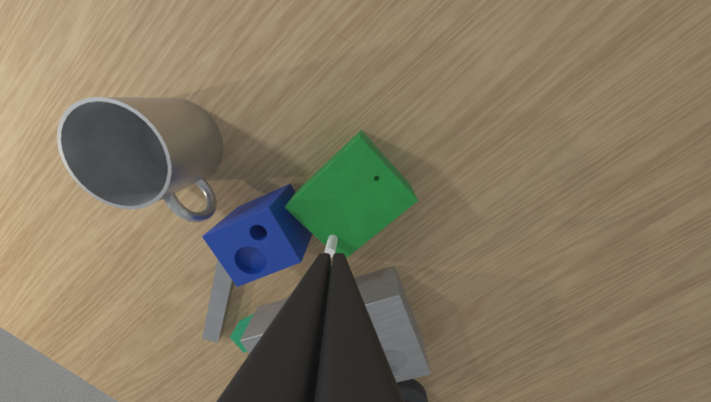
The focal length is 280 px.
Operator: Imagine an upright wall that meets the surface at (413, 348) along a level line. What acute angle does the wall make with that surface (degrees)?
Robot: 90
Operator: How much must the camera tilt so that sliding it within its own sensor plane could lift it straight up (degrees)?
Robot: 70
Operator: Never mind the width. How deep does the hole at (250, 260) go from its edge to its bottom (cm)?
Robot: 1
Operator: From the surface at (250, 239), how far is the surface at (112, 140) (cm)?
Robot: 16
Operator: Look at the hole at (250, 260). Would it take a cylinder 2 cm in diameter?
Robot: Yes
